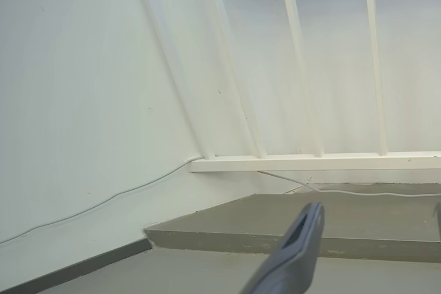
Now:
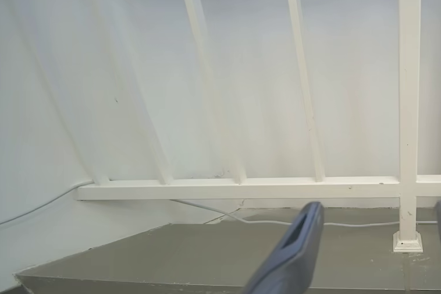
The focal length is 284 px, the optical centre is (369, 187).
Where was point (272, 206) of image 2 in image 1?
[335, 181]
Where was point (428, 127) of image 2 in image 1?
out of view
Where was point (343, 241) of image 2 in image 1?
[400, 207]
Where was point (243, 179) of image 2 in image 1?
[322, 154]
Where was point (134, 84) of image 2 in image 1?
[242, 79]
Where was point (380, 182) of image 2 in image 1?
[434, 155]
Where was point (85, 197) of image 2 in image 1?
[196, 169]
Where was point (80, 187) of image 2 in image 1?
[193, 161]
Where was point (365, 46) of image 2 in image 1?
[420, 41]
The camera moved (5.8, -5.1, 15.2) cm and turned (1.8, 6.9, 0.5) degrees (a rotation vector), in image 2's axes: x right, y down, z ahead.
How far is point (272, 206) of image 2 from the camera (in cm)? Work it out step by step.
Same point in image 1: (335, 181)
Lens distortion: small
With the camera's turn undone = (335, 181) rotated by (-1.8, -6.9, -0.5) degrees = (300, 190)
Shift in x = 300 − 272 = 28 px
Pixels from centre = 300 − 369 = -69 px
Depth = (focal length × move right − pixels from centre × move ahead) / shift = (284 × 5.8 − (-69) × 15.2) / 28 = (1647.2 − (-1048.8)) / 28 = 2696 / 28 = 96.3 cm
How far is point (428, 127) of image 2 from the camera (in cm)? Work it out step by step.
Same point in image 1: out of view, so can't triangulate
Depth by eye ≈ 84.6 cm
